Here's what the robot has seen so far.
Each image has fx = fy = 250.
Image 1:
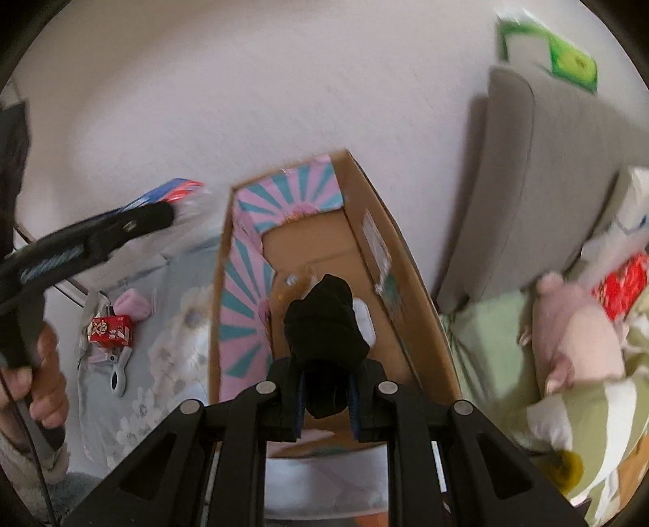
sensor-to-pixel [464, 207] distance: 35.9 cm.
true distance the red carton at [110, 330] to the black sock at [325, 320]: 41.4 cm.
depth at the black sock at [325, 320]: 9.5 cm.
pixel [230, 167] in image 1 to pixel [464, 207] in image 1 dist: 35.8 cm.
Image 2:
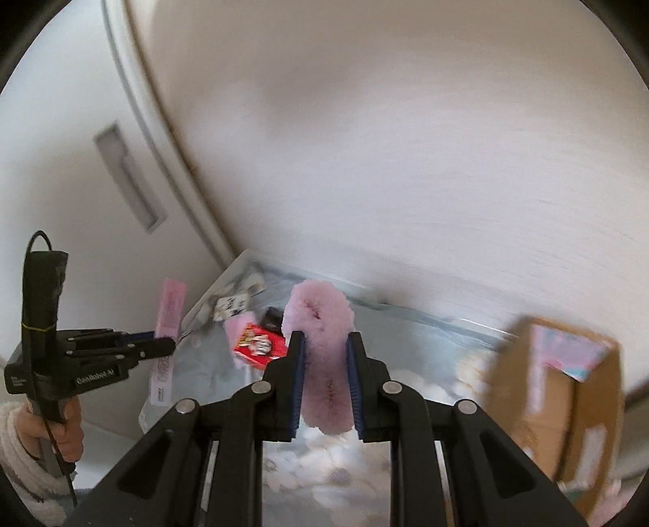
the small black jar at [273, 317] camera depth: 35.3 cm.
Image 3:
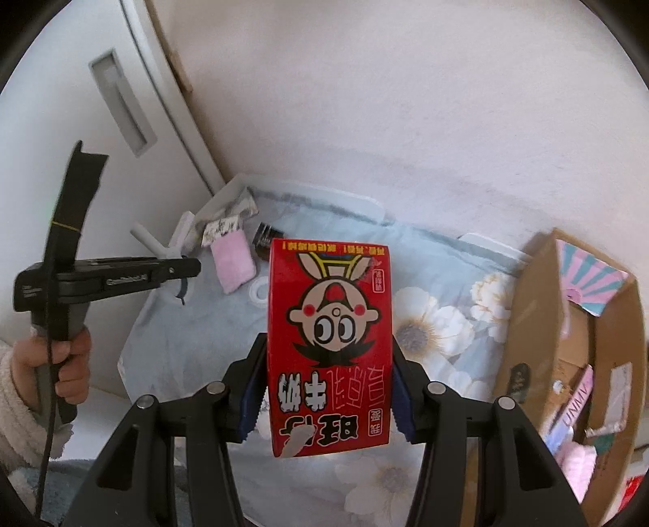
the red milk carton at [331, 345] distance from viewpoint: 9.2 cm.
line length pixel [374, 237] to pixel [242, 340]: 21.4 cm.
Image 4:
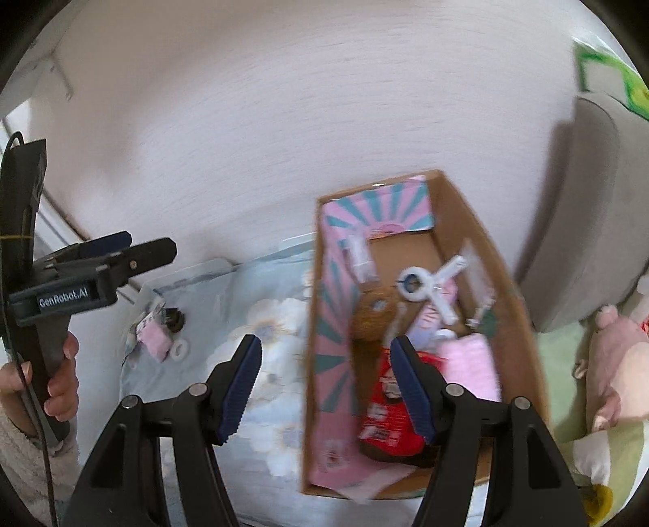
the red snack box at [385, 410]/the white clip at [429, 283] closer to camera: The red snack box.
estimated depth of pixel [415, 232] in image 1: 39.8 cm.
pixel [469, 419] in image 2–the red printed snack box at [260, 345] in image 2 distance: 28.9 cm.
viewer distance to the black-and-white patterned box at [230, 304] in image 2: 43.8 cm.
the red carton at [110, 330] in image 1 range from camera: 29.8 cm.
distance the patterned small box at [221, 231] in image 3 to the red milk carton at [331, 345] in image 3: 32.2 cm.
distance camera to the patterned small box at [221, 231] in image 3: 35.7 cm.
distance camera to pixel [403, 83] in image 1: 20.0 cm.
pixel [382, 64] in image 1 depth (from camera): 18.2 cm.
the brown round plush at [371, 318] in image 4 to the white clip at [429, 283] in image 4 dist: 7.3 cm.
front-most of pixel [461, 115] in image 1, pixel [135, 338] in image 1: Pixel [461, 115] in image 1.
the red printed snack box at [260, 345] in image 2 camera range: 31.1 cm.
